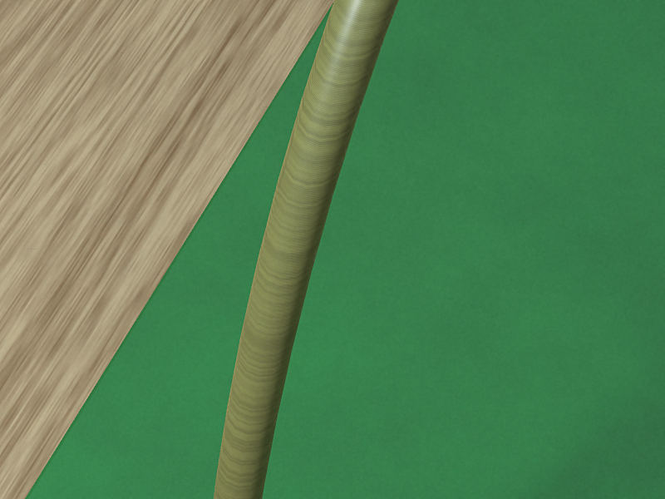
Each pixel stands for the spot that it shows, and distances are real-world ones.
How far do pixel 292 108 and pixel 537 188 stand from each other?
129 millimetres

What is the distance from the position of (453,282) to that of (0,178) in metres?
0.927

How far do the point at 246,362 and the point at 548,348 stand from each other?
36.7cm

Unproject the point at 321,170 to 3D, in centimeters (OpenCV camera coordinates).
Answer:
(-0.3, -1.9, 42.7)

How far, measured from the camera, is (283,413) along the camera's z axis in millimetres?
788

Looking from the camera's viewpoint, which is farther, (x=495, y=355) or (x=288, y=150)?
(x=495, y=355)

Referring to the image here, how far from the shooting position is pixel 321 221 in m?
0.437

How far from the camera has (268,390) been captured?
1.546 ft

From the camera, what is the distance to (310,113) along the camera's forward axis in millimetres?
420

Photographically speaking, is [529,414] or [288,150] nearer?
[288,150]

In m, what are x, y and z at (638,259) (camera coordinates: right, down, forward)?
(0.146, 0.005, 0.840)

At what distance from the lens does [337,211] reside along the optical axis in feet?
2.785

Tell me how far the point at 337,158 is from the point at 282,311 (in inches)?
1.88

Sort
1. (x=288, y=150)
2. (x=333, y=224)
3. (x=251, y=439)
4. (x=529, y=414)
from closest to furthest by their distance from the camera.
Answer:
(x=288, y=150) < (x=251, y=439) < (x=529, y=414) < (x=333, y=224)

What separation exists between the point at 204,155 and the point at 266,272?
1.259 m

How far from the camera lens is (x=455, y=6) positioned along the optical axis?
3.027 feet

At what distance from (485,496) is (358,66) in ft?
1.283

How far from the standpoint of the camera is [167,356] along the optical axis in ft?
2.631

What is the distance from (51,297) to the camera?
1.604 m

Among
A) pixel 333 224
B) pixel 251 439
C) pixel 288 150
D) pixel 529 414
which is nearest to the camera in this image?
pixel 288 150

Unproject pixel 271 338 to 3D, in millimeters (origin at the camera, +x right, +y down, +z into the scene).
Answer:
(-16, 23, 458)

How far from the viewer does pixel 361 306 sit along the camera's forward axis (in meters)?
0.820
